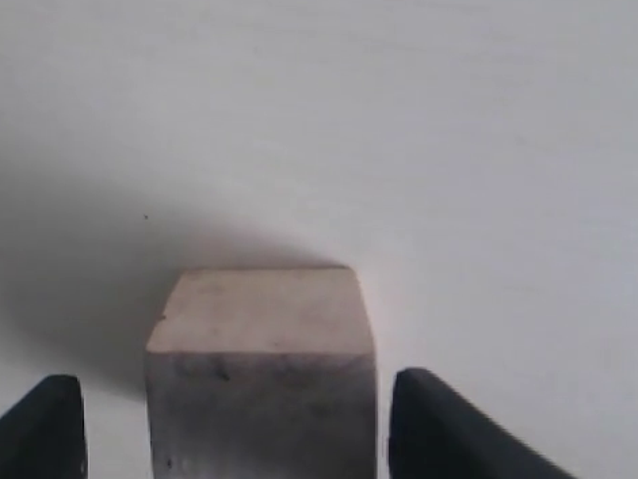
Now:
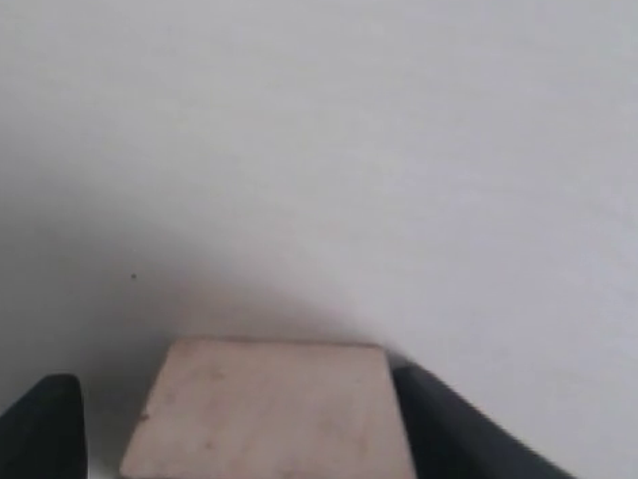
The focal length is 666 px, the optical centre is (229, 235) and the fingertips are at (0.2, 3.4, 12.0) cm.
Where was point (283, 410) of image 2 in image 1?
[273, 310]
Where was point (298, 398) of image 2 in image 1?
[285, 301]
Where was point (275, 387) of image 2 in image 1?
[266, 296]
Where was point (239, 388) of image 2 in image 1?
[237, 297]
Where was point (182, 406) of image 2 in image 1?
[192, 310]
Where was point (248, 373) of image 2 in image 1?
[245, 288]
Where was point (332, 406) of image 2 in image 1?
[312, 304]
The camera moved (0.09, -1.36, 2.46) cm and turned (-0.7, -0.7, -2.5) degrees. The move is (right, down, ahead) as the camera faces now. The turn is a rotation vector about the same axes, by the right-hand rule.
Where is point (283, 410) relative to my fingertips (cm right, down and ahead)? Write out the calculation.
Match in image 1: (273, 310)
Lens distortion: small
With the camera's turn undone = (273, 310) rotated by (0.7, 0.7, 2.5) degrees = (278, 304)
Shift in y = 304 − 410 = -106 px
Pixels from centre = 304 − 235 = 69 px
Depth = (focal length × move down − pixels from centre × move ahead) ÷ shift = (666 × (-1.36) − 69 × 2.46) ÷ (-106) = (-905.76 − 169.74) ÷ (-106) = -1075.5 ÷ (-106) = 10.1 cm
Right of the camera = (x − centre x) × depth ÷ focal length = (283 − 229) × 10.1 ÷ 666 = 0.8 cm
Down from the camera = (y − centre y) × depth ÷ focal length = (410 − 235) × 10.1 ÷ 666 = 2.7 cm
Offset = (right, down, depth) − fingertips = (0.8, 2.7, 10.1) − (0.2, 3.4, 12.0) = (0.6, -0.7, -1.9) cm
Would closing now pinch that exact spot? maybe
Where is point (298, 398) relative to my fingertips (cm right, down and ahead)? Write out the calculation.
Match in image 1: (285, 301)
Lens distortion: small
With the camera's turn undone = (285, 301) rotated by (0.7, 0.7, 2.5) degrees = (290, 295)
Shift in y = 295 − 398 = -103 px
Pixels from centre = 295 − 235 = 60 px
Depth = (focal length × move down − pixels from centre × move ahead) ÷ shift = (666 × (-1.36) − 60 × 2.46) ÷ (-103) = (-905.76 − 147.6) ÷ (-103) = -1053.36 ÷ (-103) = 10.2 cm
Right of the camera = (x − centre x) × depth ÷ focal length = (298 − 229) × 10.2 ÷ 666 = 1.1 cm
Down from the camera = (y − centre y) × depth ÷ focal length = (398 − 235) × 10.2 ÷ 666 = 2.5 cm
Offset = (right, down, depth) − fingertips = (1.1, 2.5, 10.2) − (0.2, 3.4, 12.0) = (0.9, -0.9, -1.8) cm
Would closing now pinch that exact spot? maybe
